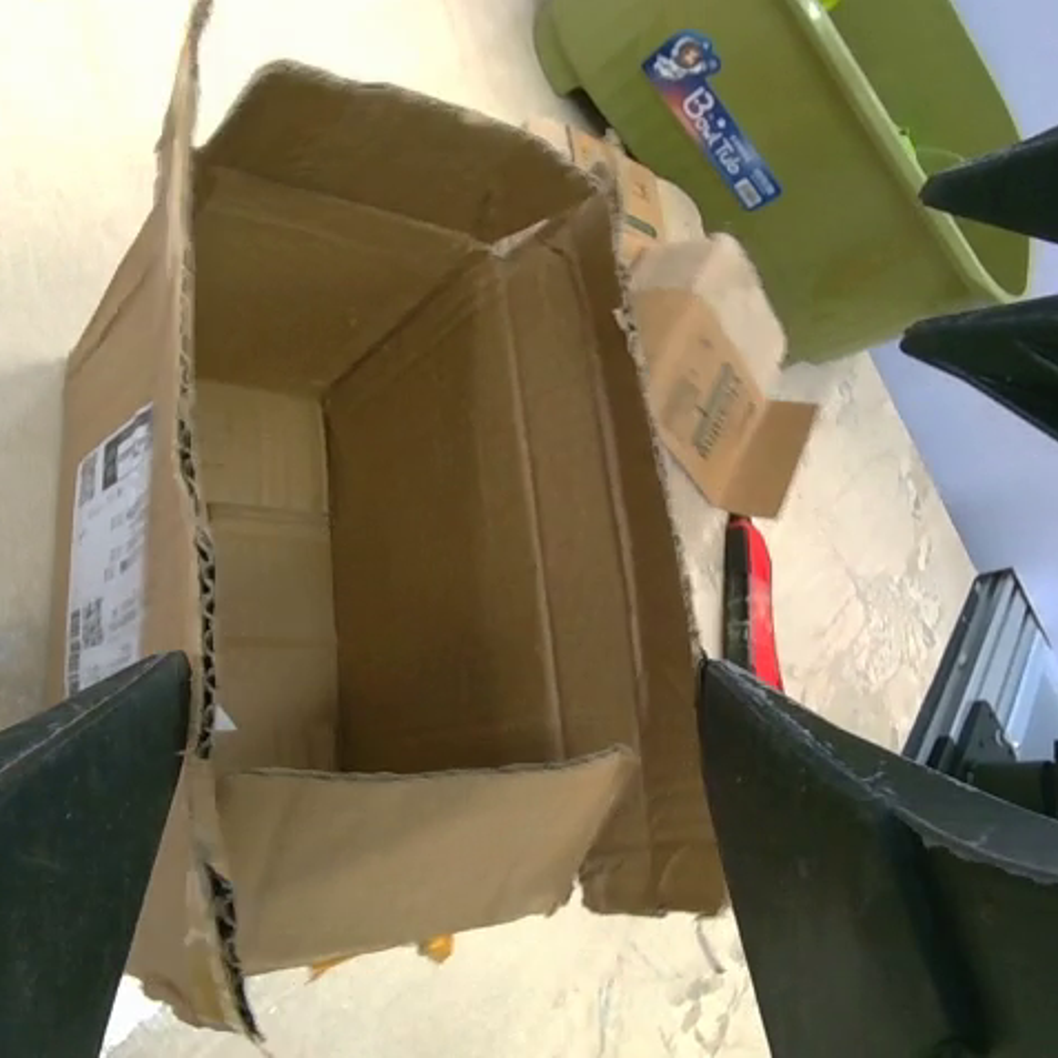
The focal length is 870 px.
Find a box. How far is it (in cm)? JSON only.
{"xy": [362, 464], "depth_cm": 35.8}
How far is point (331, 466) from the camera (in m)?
0.38
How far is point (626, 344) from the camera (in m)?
0.26
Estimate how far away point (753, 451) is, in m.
0.50
